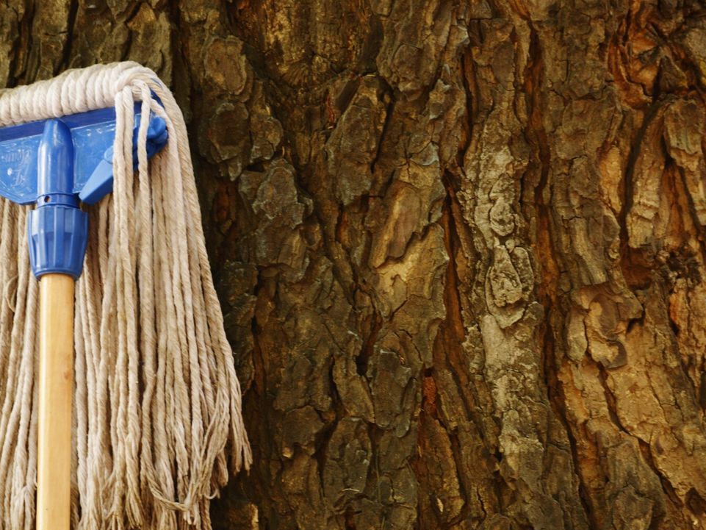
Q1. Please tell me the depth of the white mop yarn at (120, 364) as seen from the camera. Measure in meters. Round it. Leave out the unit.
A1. 0.92

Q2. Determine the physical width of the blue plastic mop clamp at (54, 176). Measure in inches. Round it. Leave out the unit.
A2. 5

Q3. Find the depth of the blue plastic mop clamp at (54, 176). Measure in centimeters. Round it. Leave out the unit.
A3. 93

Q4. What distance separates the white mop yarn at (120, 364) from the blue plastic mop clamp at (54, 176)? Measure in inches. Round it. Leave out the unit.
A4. 6

